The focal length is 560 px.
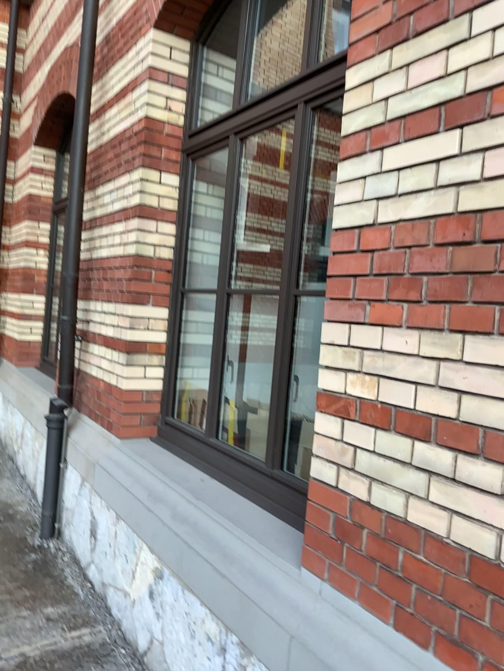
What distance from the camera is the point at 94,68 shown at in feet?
11.7

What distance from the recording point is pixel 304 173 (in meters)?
2.29

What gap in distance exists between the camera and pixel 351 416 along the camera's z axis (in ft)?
5.26

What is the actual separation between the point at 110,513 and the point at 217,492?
2.87 feet

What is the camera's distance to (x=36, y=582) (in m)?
3.22

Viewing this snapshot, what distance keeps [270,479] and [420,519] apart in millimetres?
1091

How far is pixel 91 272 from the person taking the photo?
11.8ft

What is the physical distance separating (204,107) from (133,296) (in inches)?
48.1

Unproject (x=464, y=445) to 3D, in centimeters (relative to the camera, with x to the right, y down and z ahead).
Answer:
(50, 27, 130)

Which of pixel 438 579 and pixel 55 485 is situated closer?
pixel 438 579

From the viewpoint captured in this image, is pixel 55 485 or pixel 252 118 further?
pixel 55 485

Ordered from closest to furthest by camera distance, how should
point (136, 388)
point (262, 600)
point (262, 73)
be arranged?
1. point (262, 600)
2. point (136, 388)
3. point (262, 73)

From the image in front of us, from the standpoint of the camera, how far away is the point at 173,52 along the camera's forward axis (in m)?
3.24

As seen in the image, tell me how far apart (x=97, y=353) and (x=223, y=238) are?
1.24 metres

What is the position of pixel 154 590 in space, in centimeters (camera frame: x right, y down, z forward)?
(-43, 117, 249)

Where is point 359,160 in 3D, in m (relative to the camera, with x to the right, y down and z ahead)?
(0.32, -0.50, 1.64)

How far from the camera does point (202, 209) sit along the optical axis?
3330 mm

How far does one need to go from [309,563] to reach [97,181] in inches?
114

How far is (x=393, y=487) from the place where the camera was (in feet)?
4.81

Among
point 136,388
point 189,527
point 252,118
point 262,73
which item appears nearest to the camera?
point 189,527

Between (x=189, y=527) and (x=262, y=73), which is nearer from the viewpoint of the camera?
(x=189, y=527)

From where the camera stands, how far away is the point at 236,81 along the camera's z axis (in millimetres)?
3434

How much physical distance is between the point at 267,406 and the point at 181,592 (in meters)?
0.86
